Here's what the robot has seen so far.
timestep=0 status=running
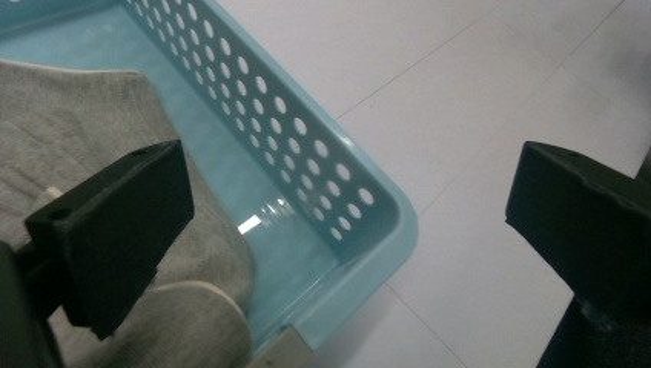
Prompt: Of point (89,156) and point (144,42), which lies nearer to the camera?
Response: point (89,156)

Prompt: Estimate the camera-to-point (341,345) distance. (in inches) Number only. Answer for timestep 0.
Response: 7.1

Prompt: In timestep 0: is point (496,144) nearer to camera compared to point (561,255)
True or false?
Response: false

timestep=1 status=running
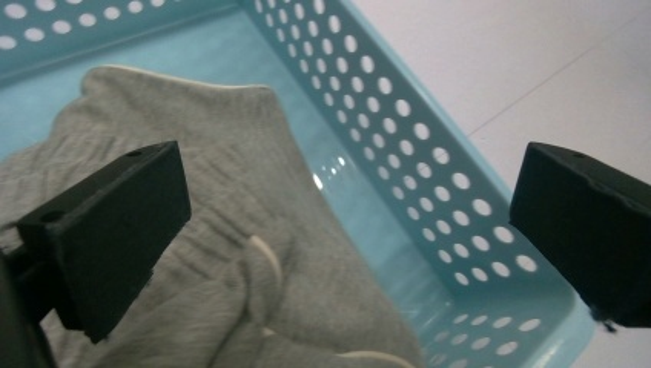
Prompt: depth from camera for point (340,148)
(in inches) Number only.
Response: 8.9

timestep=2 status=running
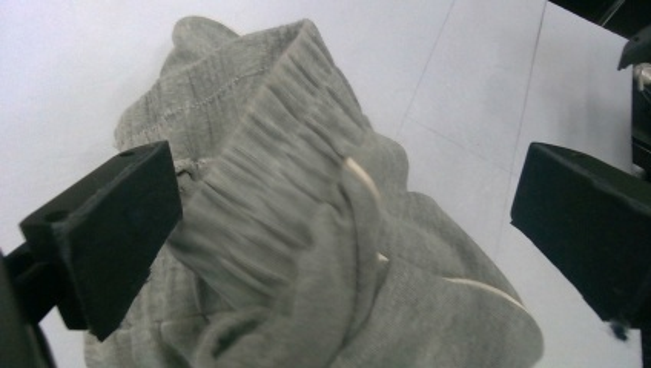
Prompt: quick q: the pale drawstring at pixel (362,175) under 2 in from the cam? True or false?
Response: false

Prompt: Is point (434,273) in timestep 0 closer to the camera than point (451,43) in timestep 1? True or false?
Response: true

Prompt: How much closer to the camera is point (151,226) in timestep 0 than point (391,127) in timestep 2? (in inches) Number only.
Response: 6.7

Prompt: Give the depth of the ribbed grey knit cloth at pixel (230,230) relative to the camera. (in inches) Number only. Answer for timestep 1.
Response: 4.9

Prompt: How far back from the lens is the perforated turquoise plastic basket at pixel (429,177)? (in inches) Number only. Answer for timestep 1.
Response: 6.7

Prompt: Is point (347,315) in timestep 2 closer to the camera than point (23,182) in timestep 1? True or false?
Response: true

